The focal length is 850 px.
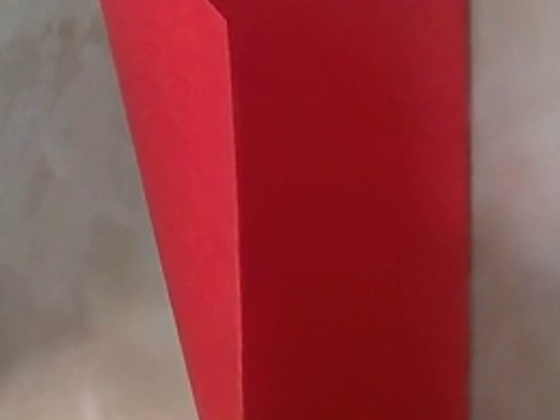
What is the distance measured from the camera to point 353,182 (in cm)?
11.4

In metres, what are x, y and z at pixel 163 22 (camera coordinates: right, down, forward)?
(-0.021, -0.033, 0.150)

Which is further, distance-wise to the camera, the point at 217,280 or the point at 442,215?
the point at 217,280

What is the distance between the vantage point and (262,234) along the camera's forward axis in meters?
0.118

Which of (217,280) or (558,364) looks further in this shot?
(217,280)

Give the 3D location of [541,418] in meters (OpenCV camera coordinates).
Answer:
(0.028, 0.023, 0.094)

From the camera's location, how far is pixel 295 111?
121 millimetres

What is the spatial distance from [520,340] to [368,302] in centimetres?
1.9

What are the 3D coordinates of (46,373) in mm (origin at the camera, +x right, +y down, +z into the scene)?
(-46, 32, 167)

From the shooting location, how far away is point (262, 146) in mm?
122

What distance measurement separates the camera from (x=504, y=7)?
0.365ft

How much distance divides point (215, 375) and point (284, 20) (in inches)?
2.16

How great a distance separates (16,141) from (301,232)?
113 mm

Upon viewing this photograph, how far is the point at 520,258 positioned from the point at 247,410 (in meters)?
0.040

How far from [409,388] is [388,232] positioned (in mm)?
20

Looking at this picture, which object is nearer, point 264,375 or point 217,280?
point 264,375

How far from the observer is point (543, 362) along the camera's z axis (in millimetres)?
95

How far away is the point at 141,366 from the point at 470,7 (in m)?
0.080

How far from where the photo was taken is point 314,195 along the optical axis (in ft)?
0.381

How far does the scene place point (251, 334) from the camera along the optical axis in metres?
0.114

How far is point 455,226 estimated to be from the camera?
0.106m
